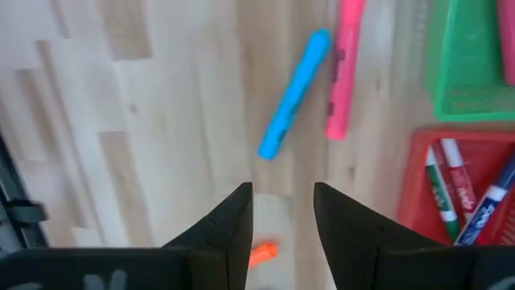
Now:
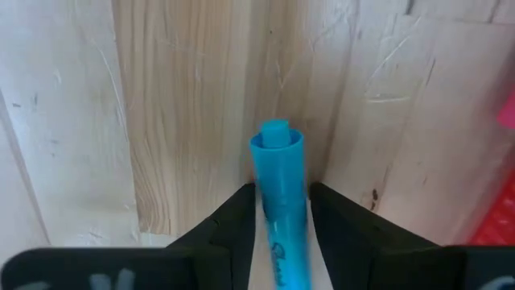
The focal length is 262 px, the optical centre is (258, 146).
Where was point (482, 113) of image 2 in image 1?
[386, 126]
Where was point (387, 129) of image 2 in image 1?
[347, 137]
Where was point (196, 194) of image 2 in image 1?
[273, 170]
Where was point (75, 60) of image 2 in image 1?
[229, 123]
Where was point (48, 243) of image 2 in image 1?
[213, 197]
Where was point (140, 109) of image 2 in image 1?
[251, 138]
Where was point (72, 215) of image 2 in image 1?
[224, 183]
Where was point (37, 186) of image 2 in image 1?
[212, 171]
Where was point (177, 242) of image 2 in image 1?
on the gripper
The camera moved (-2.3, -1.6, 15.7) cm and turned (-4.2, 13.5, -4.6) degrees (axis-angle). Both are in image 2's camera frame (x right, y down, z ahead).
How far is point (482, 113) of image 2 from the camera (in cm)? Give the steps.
In image 1: (386, 126)
Lens distortion: small
Without the rotation = (386, 126) rotated by (4.2, -13.5, 4.6) degrees = (319, 116)
Parallax in x = 319 - 482 = -163 px
Pixels from centre = 319 - 258 = 61 px
Depth = (focal length * move right - pixels from centre * move ahead) / parallax = (262 * (-2.3) - 61 * 15.7) / (-163) = (-602.6 - 957.7) / (-163) = -1560.3 / (-163) = 9.6 cm
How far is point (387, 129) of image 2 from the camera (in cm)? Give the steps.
In image 1: (347, 137)
Lens distortion: small
Without the rotation = (347, 137) rotated by (4.2, -13.5, 4.6) degrees = (284, 123)
Parallax in x = 284 - 387 = -103 px
Pixels from centre = 284 - 258 = 26 px
Depth = (focal length * move right - pixels from centre * move ahead) / parallax = (262 * (-2.3) - 26 * 15.7) / (-103) = (-602.6 - 408.2) / (-103) = -1010.8 / (-103) = 9.8 cm
